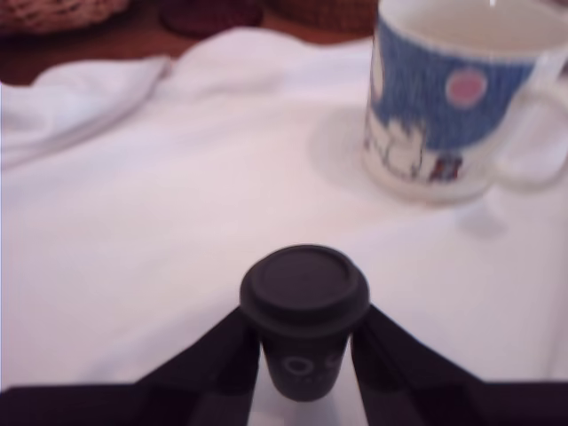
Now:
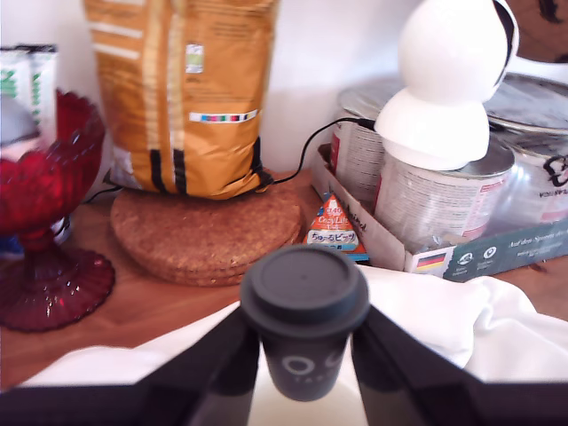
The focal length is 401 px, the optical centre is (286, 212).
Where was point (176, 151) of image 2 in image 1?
out of view
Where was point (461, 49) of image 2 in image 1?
out of view
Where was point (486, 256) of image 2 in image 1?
out of view
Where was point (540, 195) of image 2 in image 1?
out of view
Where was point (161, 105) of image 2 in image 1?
out of view
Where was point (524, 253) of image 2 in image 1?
out of view
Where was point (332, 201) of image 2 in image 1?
out of view
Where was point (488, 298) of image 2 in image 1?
out of view
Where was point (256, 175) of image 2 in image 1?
out of view
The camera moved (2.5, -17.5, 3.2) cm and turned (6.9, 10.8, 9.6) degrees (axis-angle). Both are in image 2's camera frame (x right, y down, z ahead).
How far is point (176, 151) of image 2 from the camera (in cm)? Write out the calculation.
Match in image 1: out of view, so can't triangulate
Depth by eye ~ 34.8 cm
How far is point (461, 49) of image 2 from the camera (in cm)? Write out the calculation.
Match in image 1: out of view, so can't triangulate
Depth by eye ~ 25.8 cm
